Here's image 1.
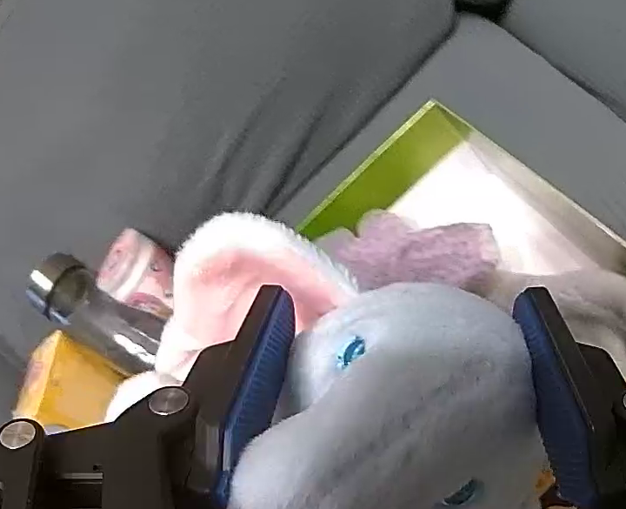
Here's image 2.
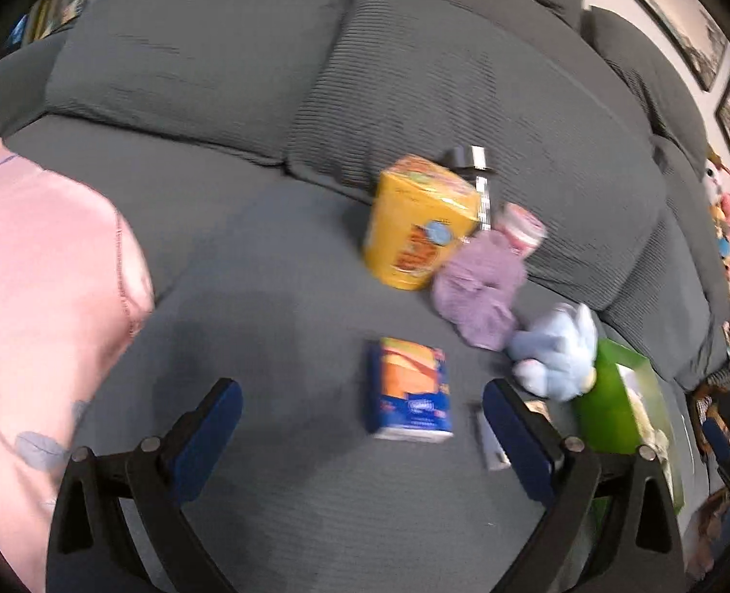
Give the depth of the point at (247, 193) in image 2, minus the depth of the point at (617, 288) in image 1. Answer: 163 millimetres
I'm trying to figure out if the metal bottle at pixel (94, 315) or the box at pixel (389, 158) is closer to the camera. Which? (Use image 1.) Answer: the box
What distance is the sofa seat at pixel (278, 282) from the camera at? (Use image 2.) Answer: around 258 millimetres
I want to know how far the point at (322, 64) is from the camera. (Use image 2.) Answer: around 308 millimetres
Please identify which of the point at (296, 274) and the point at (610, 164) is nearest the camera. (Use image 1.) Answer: the point at (296, 274)
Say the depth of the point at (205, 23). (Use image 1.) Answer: around 411 millimetres
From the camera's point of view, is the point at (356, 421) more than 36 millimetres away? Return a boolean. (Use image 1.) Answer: true
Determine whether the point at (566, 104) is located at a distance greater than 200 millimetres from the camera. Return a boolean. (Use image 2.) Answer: true
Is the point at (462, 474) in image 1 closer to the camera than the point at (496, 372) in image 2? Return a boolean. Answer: true
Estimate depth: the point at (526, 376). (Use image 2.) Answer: around 243 millimetres
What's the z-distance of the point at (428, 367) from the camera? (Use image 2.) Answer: around 212 millimetres
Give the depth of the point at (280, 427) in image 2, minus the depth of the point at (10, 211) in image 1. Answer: -336 millimetres
